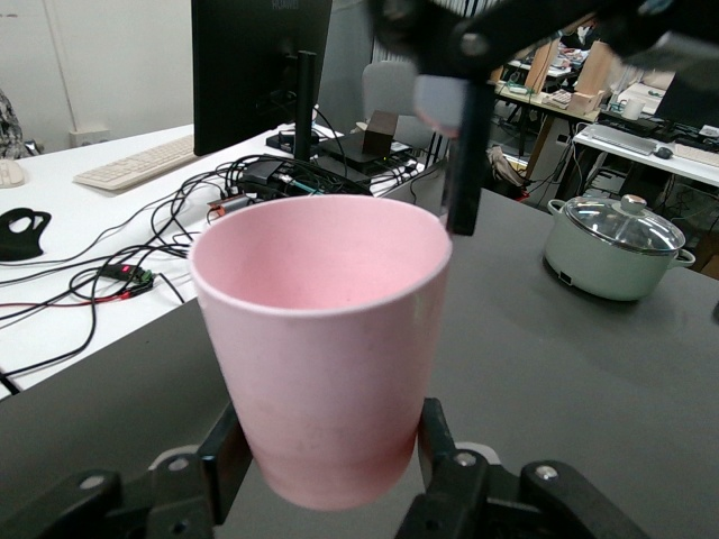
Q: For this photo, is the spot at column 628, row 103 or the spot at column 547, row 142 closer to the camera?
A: The spot at column 628, row 103.
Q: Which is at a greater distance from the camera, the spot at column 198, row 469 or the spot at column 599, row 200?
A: The spot at column 599, row 200.
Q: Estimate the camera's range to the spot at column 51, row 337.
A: 24.8 inches.
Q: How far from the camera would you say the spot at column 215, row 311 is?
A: 3.7 inches.
